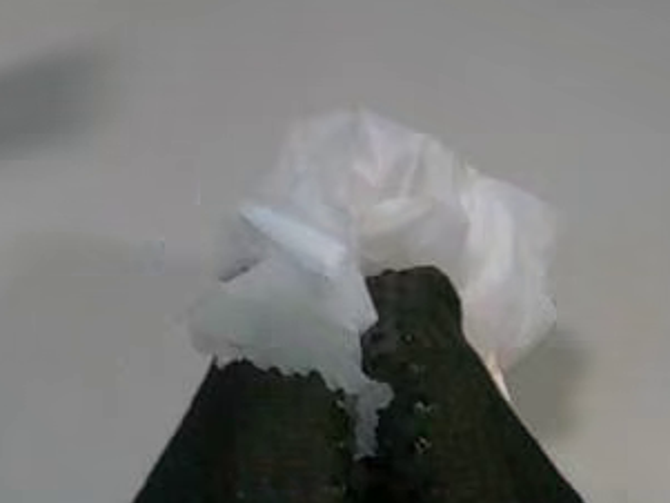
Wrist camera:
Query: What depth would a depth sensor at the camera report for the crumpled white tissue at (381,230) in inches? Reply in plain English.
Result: The estimated depth of the crumpled white tissue at (381,230) from the camera is 4.0 inches.
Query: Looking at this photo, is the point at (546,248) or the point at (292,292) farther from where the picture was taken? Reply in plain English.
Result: Checking the point at (546,248) against the point at (292,292), the farther from the camera turns out to be the point at (546,248).
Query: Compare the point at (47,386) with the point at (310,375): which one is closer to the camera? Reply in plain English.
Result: In this photo, of the point at (47,386) and the point at (310,375), the one closer to the camera is the point at (310,375).
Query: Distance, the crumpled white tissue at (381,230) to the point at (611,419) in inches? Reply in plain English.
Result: The Euclidean distance from the crumpled white tissue at (381,230) to the point at (611,419) measures 2.6 inches.
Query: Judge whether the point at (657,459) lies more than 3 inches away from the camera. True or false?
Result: true
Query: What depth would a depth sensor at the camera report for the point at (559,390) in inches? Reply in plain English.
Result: The estimated depth of the point at (559,390) from the camera is 6.0 inches.
